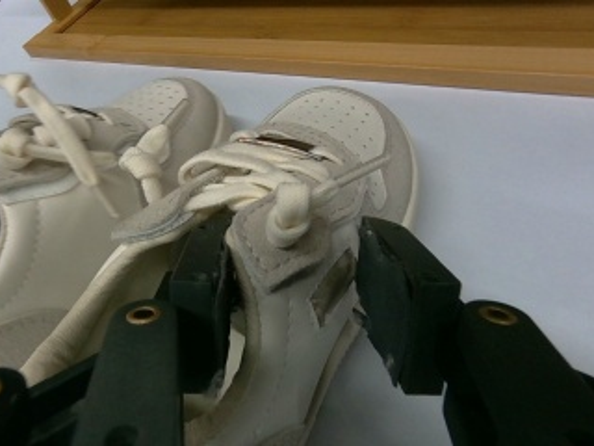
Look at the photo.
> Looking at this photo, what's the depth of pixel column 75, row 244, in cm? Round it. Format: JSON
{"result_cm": 9}
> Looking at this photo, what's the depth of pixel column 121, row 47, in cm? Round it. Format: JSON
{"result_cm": 27}
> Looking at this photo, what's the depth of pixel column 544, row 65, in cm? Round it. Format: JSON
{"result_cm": 18}
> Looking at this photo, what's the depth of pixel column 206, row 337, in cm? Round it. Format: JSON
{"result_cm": 7}
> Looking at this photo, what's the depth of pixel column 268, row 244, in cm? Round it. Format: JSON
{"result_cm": 8}
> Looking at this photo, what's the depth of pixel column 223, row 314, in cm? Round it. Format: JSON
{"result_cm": 8}
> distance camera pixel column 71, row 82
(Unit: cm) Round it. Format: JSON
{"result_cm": 27}
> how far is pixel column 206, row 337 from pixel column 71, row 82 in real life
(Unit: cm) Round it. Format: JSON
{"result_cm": 28}
